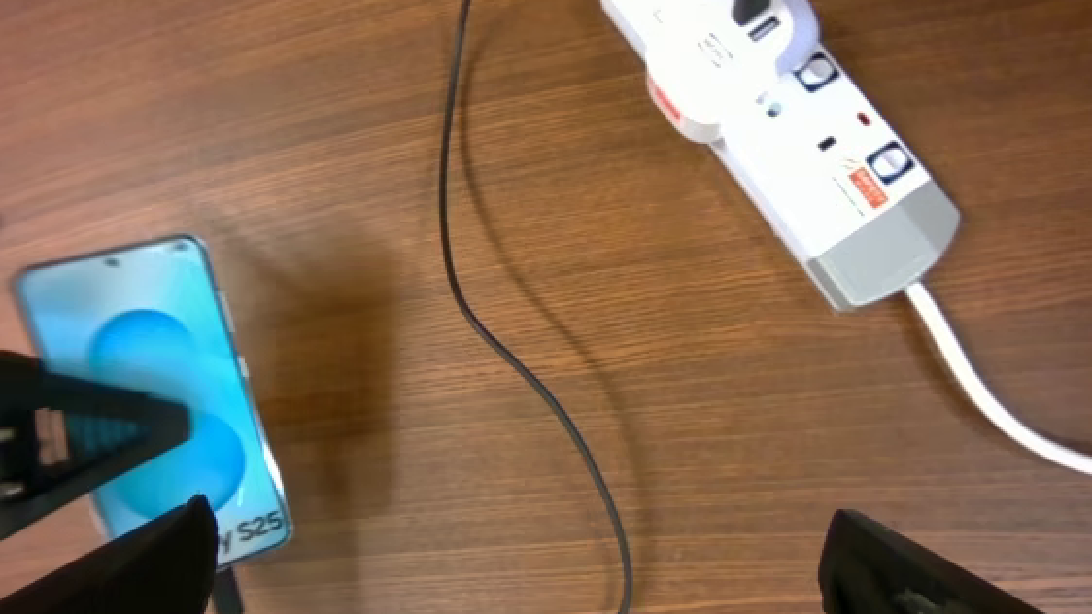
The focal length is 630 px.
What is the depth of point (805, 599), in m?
0.294
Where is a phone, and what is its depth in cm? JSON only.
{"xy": [121, 306], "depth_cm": 25.0}
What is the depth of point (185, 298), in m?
0.253
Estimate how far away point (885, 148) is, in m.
0.285
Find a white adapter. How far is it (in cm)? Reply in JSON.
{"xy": [750, 88], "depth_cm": 26.4}
